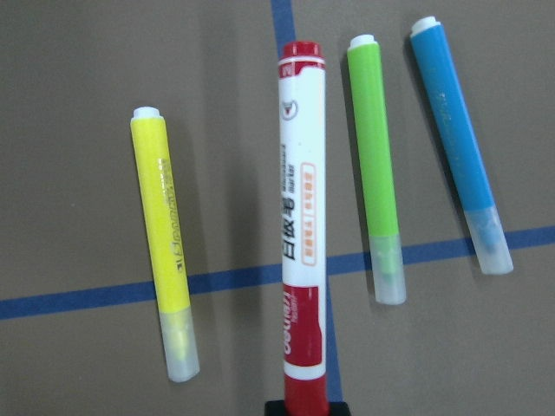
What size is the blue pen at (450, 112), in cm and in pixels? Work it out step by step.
True size ≈ 13.1 cm
Edges: (422, 18), (498, 273)
Apparent size = √((498 - 422)² + (273 - 18)²) = 266 px
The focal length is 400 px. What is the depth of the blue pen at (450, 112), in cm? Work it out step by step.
Distance from the camera = focal length × true size / apparent size = 400 × 13.1 / 266 = 19.7 cm
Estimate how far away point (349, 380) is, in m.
0.22
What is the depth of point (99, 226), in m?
0.20
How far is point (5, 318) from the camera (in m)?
0.20
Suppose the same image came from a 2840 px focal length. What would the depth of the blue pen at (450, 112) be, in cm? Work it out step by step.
Distance from the camera = focal length × true size / apparent size = 2840 × 13.1 / 266 = 139.9 cm
